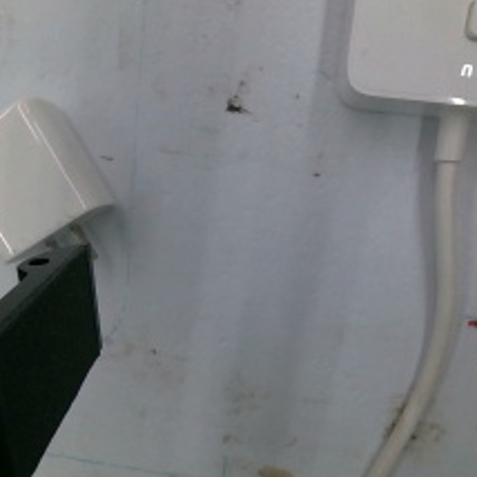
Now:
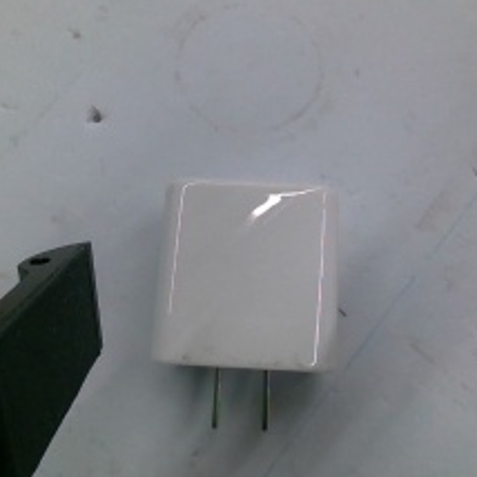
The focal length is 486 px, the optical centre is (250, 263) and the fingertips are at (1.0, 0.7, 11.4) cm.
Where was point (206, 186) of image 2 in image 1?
out of view
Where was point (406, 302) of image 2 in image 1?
[142, 124]
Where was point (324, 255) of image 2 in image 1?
[49, 144]
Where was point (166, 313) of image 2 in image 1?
out of view
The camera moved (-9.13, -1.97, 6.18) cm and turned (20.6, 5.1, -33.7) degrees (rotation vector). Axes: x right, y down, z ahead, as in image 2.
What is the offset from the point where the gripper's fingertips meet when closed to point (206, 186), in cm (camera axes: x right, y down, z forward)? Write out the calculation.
Same point in image 1: out of view, so can't triangulate
Depth ≈ 12.9 cm
Right of the camera = (x - centre x) × depth / focal length = (206 - 250) × 12.9 / 486 = -1.2 cm
Down from the camera = (y - centre y) × depth / focal length = (186 - 263) × 12.9 / 486 = -2.0 cm
From the fingertips = (right, down, depth) - fingertips = (-1.2, -2.0, 12.9) - (1.0, 0.7, 11.4) = (-2.2, -2.7, 1.5) cm
Is that point where the fingertips would close? no
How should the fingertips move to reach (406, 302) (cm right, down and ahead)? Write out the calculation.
Same point in image 1: (142, 124)
Lens distortion: small
With the camera's turn undone = (142, 124) rotated by (-20.6, -5.1, 33.7) degrees = (148, 245)
Disparity in x = 148 - 406 = -258 px
Pixels from centre = 148 - 250 = -102 px
Depth = (focal length × move right - pixels from centre × move ahead) / disparity = (486 × (-9.13) - (-102) × 6.18) / (-258) = (-4437.18 - (-630.36)) / (-258) = -3806.82 / (-258) = 14.8 cm
Right of the camera = (x - centre x) × depth / focal length = (406 - 250) × 14.8 / 486 = 4.8 cm
Down from the camera = (y - centre y) × depth / focal length = (302 - 263) × 14.8 / 486 = 1.2 cm
From the fingertips = (right, down, depth) - fingertips = (4.8, 1.2, 14.8) - (1.0, 0.7, 11.4) = (3.8, 0.5, 3.4) cm
Is that point where the fingertips would close? no
